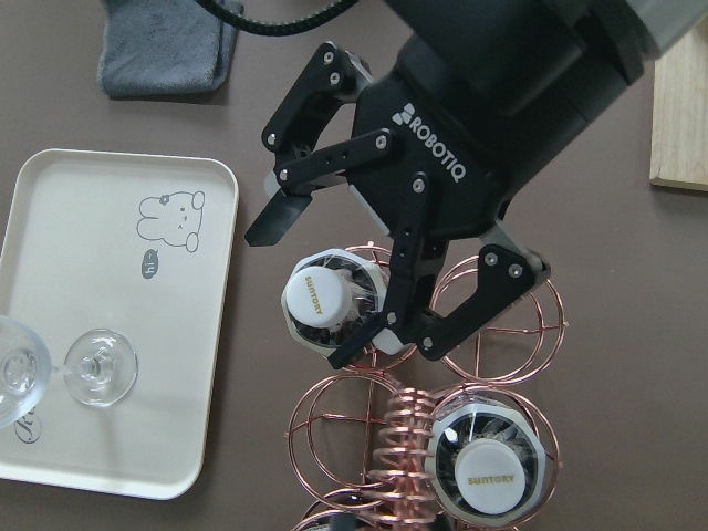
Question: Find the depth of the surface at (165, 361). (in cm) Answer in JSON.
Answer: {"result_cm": 46.8}

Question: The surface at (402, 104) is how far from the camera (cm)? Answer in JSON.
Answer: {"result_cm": 20.3}

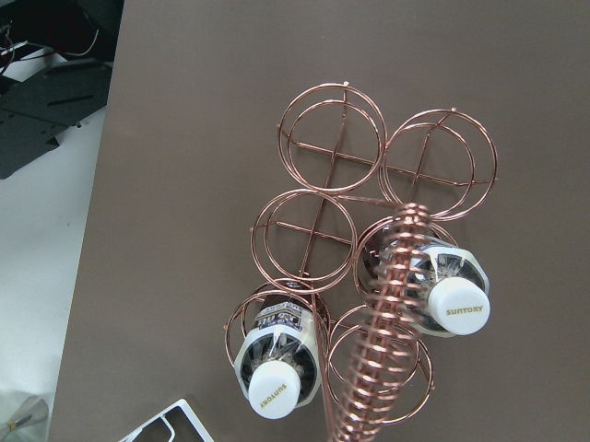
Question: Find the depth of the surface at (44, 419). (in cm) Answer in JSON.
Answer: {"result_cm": 60.6}

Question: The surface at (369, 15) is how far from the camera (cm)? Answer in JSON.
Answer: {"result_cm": 44.6}

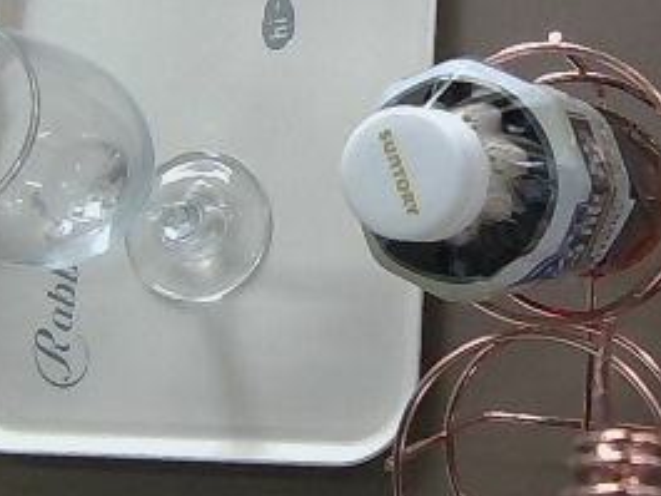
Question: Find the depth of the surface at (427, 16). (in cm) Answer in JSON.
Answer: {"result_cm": 53.5}

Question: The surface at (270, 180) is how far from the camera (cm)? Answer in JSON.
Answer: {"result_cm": 54.6}

